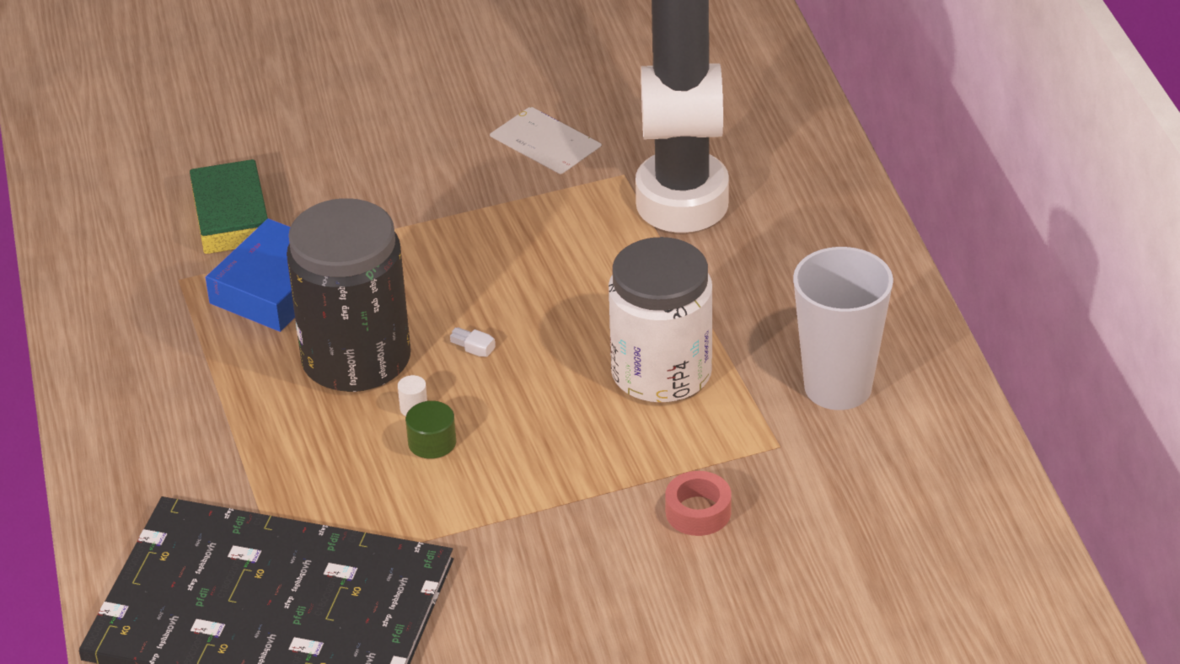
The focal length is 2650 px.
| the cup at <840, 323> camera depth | 1.97 m. |
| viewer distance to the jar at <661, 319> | 1.99 m. |
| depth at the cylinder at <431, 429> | 2.00 m. |
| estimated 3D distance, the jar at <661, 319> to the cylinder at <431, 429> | 0.19 m. |
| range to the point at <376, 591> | 1.90 m. |
